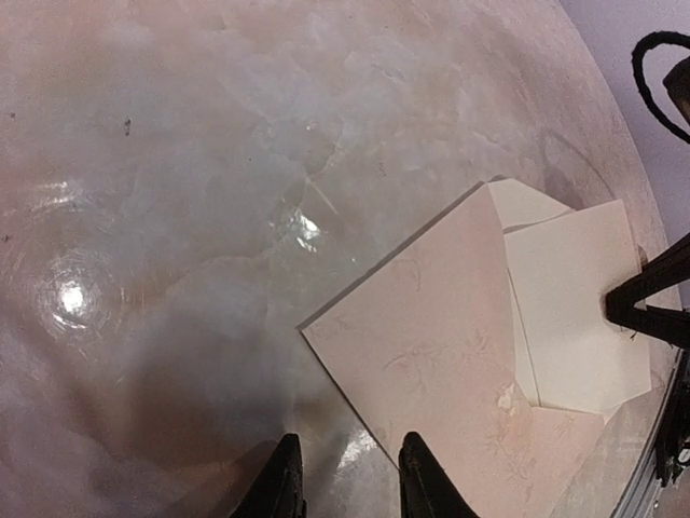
Query: please estimate depth for the pale pinkish envelope located at (431, 345)
Result: 12.7 centimeters
Query: What is the Euclidean distance between the cream letter located at (577, 313) and the pale pinkish envelope located at (431, 345)?
Result: 9.1 centimeters
Query: Kindly provide the distance between the spot at (460, 193) and the spot at (291, 424).
Result: 11.3 centimeters
Query: What's the range from the camera to the spot at (291, 424)?
Result: 9.8 centimeters
Query: what's the real distance the spot at (473, 307) to the spot at (31, 163)
Result: 15.6 centimeters
